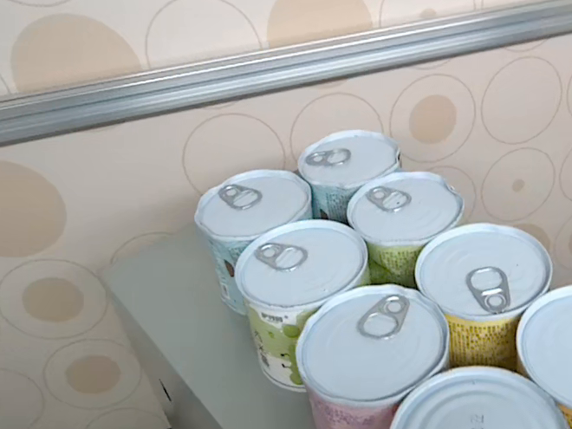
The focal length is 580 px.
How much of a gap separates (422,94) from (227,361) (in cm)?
38.7

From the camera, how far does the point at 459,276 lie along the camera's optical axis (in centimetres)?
30.3

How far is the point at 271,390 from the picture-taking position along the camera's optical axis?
352 millimetres

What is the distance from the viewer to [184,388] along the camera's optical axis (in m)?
0.386

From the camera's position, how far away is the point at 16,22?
584 millimetres

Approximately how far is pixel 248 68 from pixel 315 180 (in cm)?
20.7

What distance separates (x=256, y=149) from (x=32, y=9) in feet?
0.732

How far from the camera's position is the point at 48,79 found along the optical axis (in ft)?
1.997

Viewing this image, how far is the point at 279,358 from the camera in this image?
338 mm

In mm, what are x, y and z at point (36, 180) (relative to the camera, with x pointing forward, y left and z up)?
(658, 231, 30)

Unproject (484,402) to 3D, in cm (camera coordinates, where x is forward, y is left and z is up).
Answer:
(23.4, -8.5, -7.6)

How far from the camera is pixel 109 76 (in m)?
0.603

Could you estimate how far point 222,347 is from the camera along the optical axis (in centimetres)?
39.0

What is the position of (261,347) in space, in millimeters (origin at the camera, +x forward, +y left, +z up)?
(348, 10, -72)

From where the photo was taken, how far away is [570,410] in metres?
0.224

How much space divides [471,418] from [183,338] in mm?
223

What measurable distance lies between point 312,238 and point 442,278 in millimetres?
87

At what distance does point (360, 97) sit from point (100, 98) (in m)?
0.249
